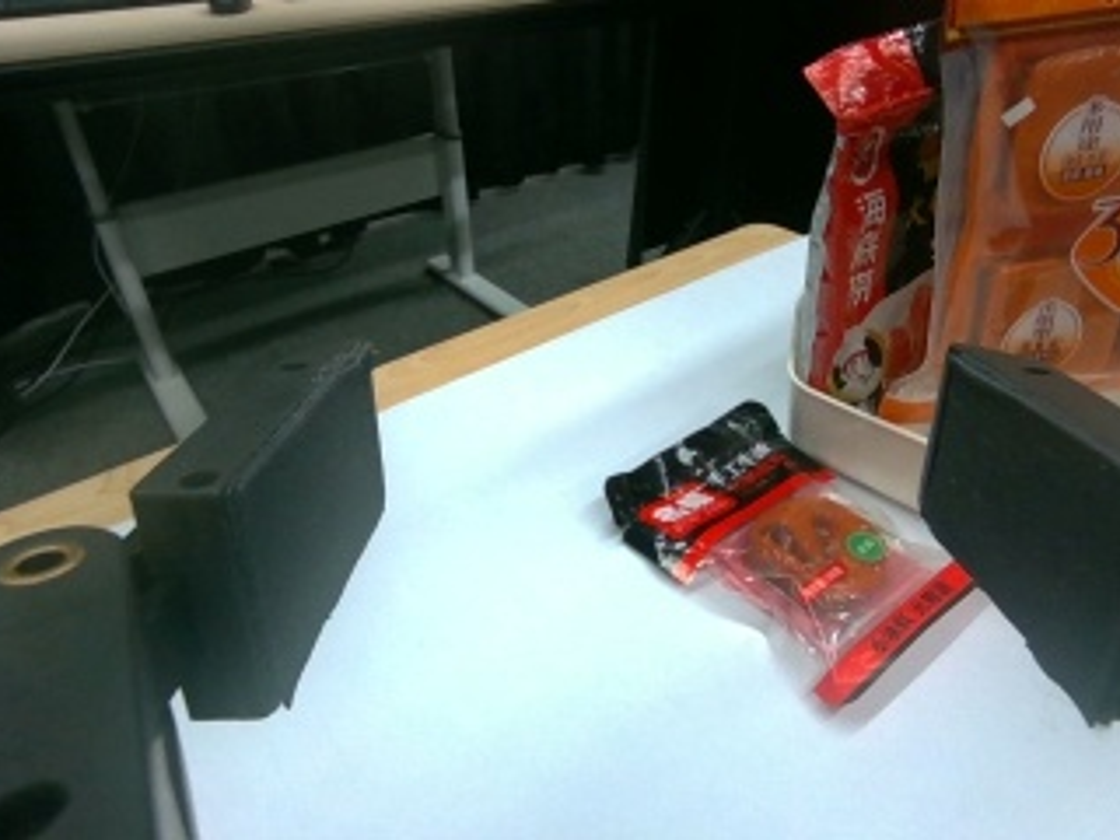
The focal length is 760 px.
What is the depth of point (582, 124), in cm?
263.9
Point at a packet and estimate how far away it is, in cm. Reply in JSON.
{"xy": [743, 516], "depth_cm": 36.5}
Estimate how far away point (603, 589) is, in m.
0.349
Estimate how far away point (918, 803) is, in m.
0.271
